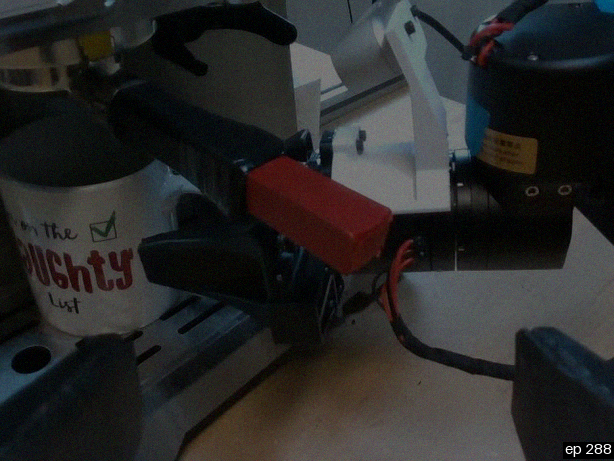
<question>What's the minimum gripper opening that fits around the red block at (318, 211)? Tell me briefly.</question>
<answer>Probably around 2.4 centimetres.</answer>
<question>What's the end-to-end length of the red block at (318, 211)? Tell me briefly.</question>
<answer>Around 4.9 centimetres long.</answer>
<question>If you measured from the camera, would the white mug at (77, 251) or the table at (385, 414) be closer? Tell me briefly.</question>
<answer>Looks like the white mug.</answer>
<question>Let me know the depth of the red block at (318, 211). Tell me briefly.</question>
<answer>Maybe 17.6 centimetres.</answer>
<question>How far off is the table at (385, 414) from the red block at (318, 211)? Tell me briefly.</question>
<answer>approx 21.0 centimetres</answer>
